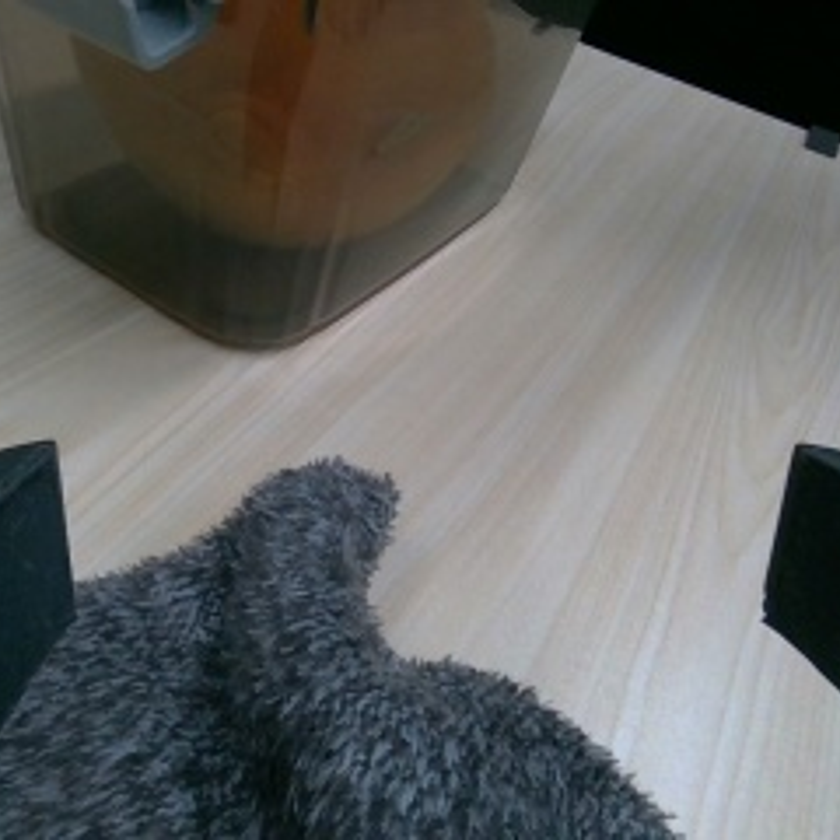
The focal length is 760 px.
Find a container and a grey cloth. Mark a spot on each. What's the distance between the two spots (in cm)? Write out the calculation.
Container: pixel (264, 145), depth ≈ 19.5 cm
Grey cloth: pixel (229, 715), depth ≈ 14.0 cm
Difference across the image ≈ 12.5 cm
Depth difference = 19.5 - 14.0 = 5.5 cm
Straight-line distance = √(difference across the image² + depth difference²) = √(12.5² + 5.5²) = 13.7 cm
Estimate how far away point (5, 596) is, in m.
0.077
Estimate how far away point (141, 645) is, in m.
0.152
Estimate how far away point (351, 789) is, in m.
0.110
